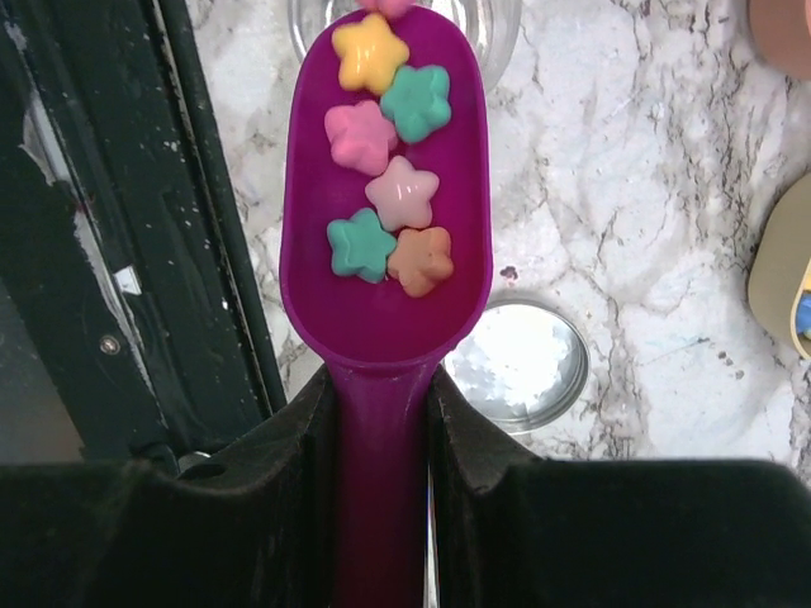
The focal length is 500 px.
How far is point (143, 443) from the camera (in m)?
0.319
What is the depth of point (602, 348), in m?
0.289
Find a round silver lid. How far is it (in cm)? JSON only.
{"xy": [520, 367], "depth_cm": 29.5}
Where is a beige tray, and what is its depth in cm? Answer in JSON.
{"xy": [781, 266], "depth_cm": 23.9}
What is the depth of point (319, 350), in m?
0.121
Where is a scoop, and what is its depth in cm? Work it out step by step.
Pixel: (382, 341)
Opposite edges: (285, 307), (483, 307)
Apparent span = 483 - 285 = 198 px
Physical span ~ 5.0 cm
Distance = focal length * physical span / apparent span = 500 * 5.0 / 198 = 12.6 cm
